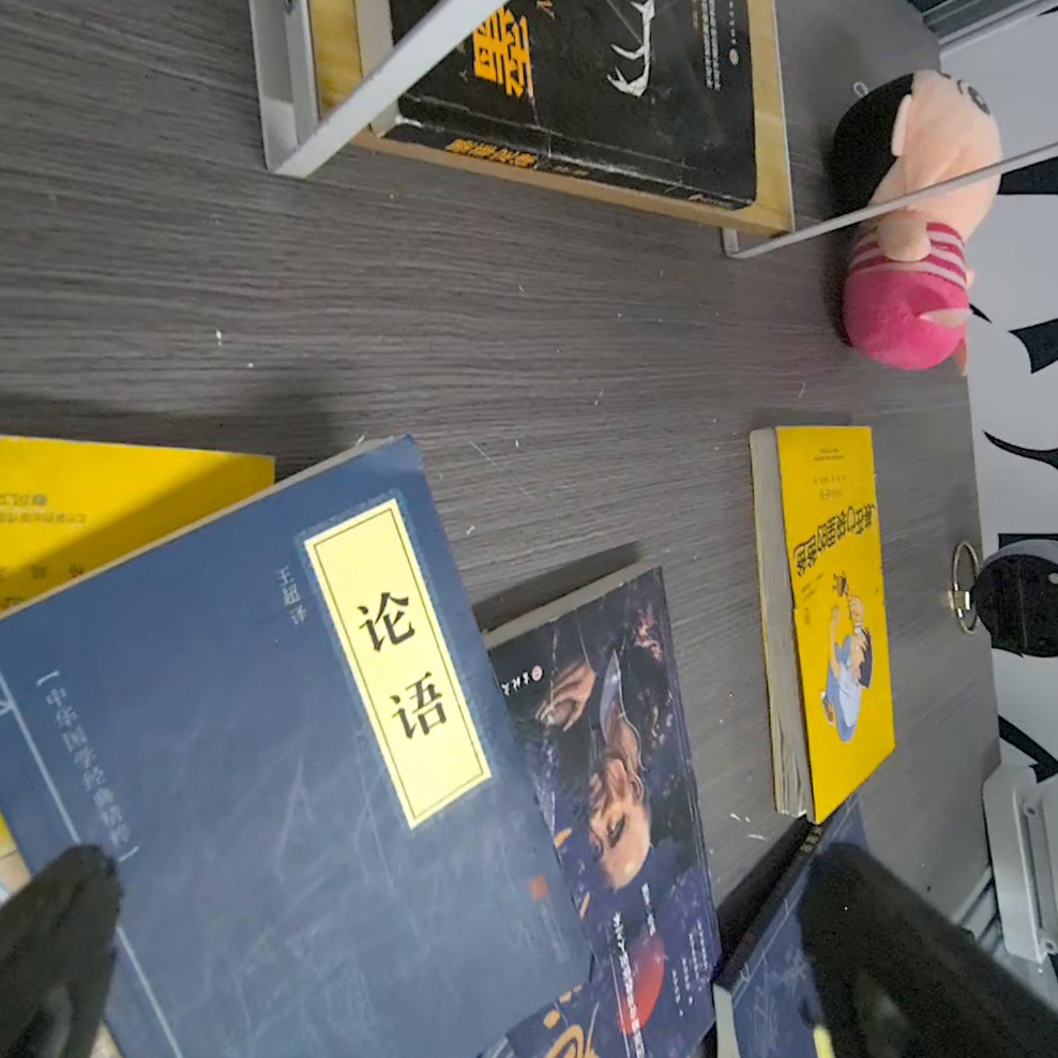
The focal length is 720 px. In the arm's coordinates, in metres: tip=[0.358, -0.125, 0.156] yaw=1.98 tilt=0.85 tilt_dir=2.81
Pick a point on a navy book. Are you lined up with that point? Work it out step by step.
Navy book: at (270, 755)
Spot straight below the gripper: (170, 738)
Error right in the image: about 0.026 m
Error up in the image: about -0.008 m
Image right, in the arm's axes = (cos(yaw), sin(yaw)) = (cos(1.98), sin(1.98)) = (-0.398, 0.917)
Image up, in the arm's axes = (-sin(yaw), cos(yaw)) = (-0.917, -0.398)
Move = error right * image right + error up * image up = 0.026 * (-0.398, 0.917) + (-0.008) * (-0.917, -0.398) = (-0.003, 0.027) m
Goal = tip + move = (0.358, -0.125) + (-0.003, 0.027) = (0.355, -0.098) m
Length of the move = sqrt((-0.003)^2 + 0.027^2) = 0.027 m
Lined up (within 0.02 m)? 0.027 >= 0.02, so no
